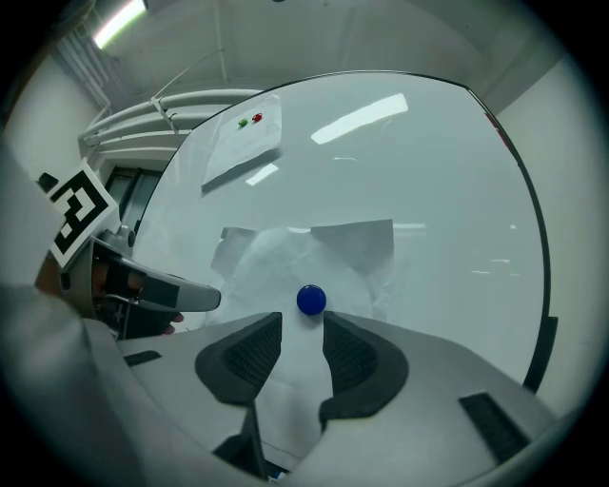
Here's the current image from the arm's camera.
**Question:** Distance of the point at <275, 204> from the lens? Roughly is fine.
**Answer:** 19cm

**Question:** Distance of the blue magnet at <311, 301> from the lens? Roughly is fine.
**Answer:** 13cm

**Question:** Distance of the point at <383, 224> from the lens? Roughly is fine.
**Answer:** 14cm

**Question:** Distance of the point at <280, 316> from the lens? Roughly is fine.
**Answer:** 10cm

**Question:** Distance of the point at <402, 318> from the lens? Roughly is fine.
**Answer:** 11cm

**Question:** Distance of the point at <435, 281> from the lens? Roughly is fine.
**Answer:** 11cm

